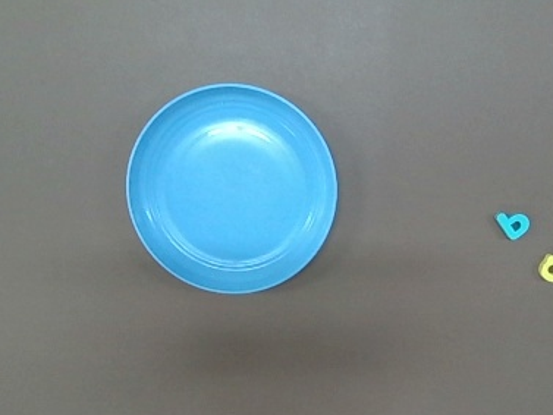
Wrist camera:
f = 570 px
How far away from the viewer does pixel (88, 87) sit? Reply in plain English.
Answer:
The depth of pixel (88, 87) is 21.8 inches.
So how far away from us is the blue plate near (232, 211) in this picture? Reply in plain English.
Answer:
Relative to the camera, the blue plate near (232, 211) sits at a depth of 22.0 inches.
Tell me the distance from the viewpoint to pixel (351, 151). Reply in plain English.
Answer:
By my estimate, pixel (351, 151) is 21.9 inches from the camera.
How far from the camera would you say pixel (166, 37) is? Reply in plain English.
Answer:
Relative to the camera, pixel (166, 37) sits at a depth of 21.5 inches.
